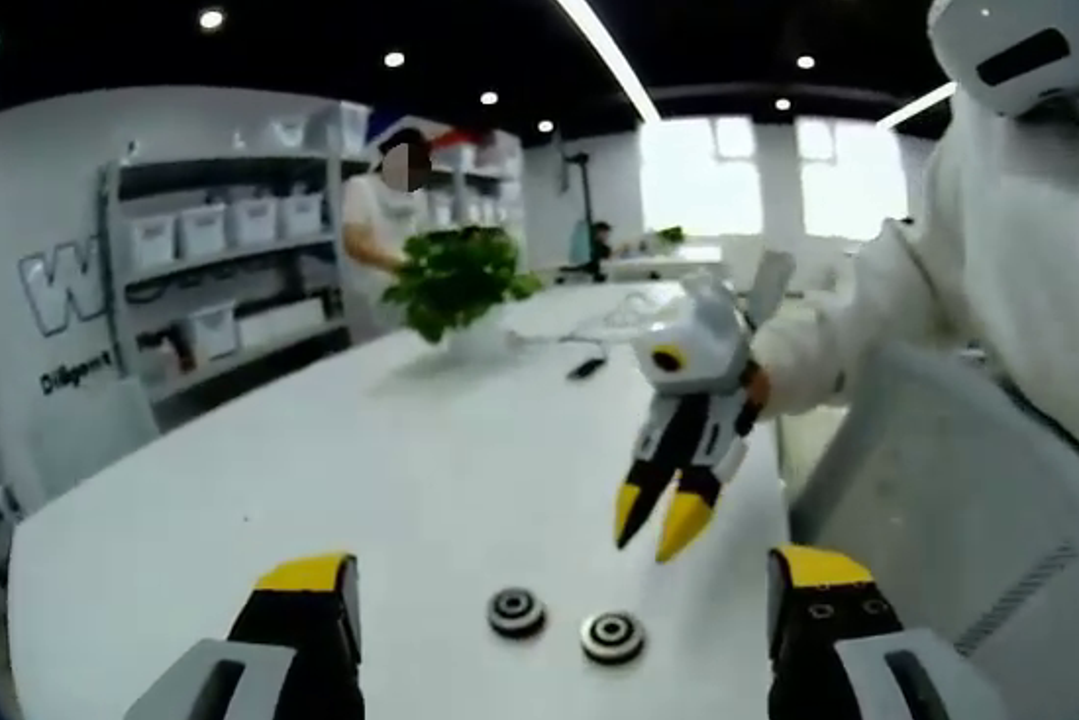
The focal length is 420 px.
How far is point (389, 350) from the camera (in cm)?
115.4
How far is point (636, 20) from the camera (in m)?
2.80
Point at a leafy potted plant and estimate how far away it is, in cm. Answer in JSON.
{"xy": [460, 275], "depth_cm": 84.2}
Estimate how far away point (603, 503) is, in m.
0.41
